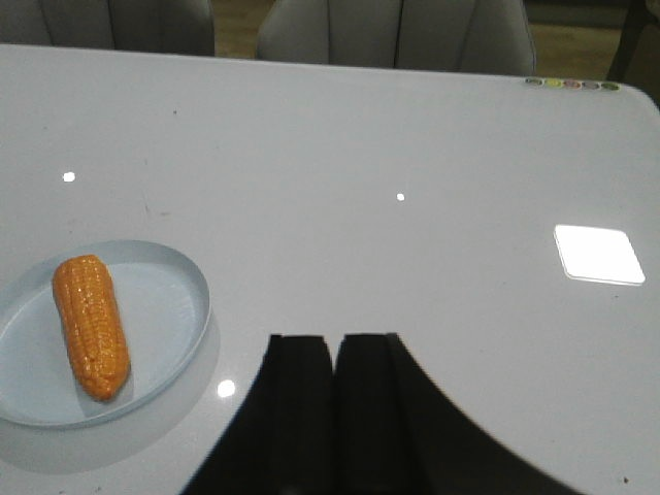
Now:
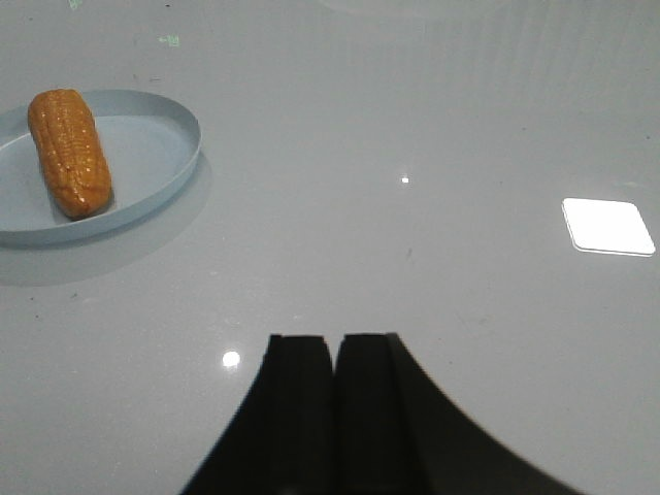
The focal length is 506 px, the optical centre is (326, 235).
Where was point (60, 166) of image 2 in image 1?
[85, 355]
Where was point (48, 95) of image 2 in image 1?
[72, 267]
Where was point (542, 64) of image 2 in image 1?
[524, 197]
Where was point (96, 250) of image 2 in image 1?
[116, 433]
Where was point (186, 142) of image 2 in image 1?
[196, 300]
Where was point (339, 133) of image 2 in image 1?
[336, 285]
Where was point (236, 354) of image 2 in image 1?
out of view
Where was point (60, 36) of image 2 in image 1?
[73, 156]
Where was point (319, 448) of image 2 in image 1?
on the gripper
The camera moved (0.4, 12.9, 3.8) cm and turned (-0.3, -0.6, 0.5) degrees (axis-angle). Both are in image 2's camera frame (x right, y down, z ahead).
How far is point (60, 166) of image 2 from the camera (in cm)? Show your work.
Same point in image 1: (85, 355)
Lens distortion: small
Corrected for the turn = (85, 355) rotated by (0.3, 0.6, -0.5) degrees = (93, 354)
Shift in y = 354 − 166 = 188 px
Pixels from centre = 354 − 235 = 119 px
Depth = (focal length × move down − pixels from centre × move ahead) ÷ shift = (506 × 12.9 − 119 × 3.8) ÷ 188 = (6527.4 − 452.2) ÷ 188 = 6075.2 ÷ 188 = 32.3 cm
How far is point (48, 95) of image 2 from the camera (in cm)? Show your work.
Same point in image 1: (72, 267)
Lens distortion: small
Corrected for the turn = (72, 267) rotated by (0.3, 0.6, -0.5) degrees = (79, 266)
Shift in y = 266 − 95 = 171 px
Pixels from centre = 266 − 235 = 31 px
Depth = (focal length × move down − pixels from centre × move ahead) ÷ shift = (506 × 12.9 − 31 × 3.8) ÷ 171 = (6527.4 − 117.8) ÷ 171 = 6409.6 ÷ 171 = 37.5 cm
